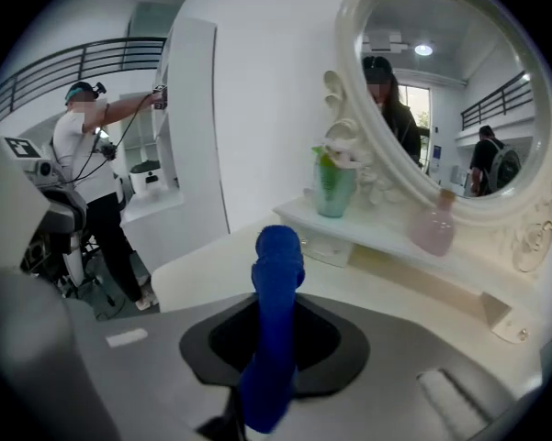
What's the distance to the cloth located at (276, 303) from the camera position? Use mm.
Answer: 78 millimeters
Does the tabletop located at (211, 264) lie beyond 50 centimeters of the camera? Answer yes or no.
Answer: No
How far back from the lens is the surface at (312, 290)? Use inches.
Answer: 8.9 inches
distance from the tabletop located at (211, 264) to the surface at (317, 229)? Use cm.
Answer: 23.6 centimeters
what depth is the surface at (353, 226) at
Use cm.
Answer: 24.5 centimeters
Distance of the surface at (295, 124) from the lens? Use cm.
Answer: 38.0 centimeters
